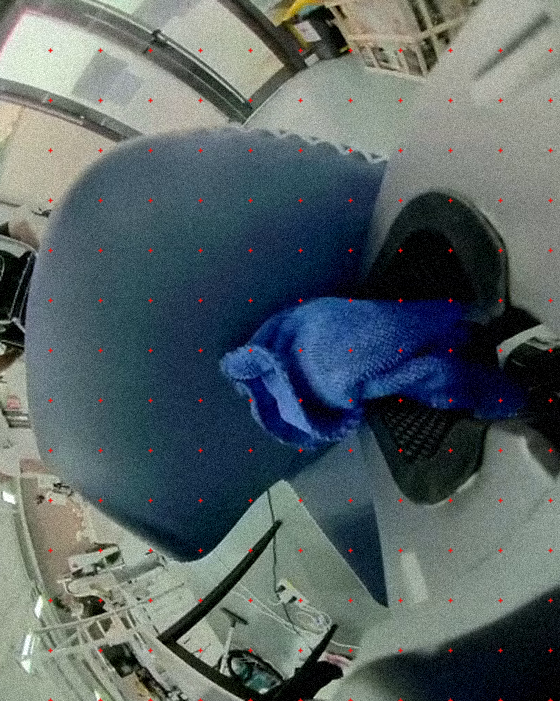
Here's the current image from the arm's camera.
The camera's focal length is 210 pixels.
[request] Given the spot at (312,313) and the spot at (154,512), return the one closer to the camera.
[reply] the spot at (312,313)
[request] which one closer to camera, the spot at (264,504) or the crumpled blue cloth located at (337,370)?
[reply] the crumpled blue cloth located at (337,370)
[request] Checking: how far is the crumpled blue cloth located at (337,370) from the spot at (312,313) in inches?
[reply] roughly 0.9 in
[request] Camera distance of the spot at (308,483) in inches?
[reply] roughly 15.0 in
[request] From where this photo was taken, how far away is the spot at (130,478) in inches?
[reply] roughly 5.0 in
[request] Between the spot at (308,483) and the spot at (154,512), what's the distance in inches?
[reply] roughly 11.9 in
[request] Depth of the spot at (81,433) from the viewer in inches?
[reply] roughly 3.7 in
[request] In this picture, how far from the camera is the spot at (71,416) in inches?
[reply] roughly 3.4 in
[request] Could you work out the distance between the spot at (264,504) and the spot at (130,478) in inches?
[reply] roughly 41.6 in
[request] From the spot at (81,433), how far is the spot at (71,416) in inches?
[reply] roughly 0.6 in
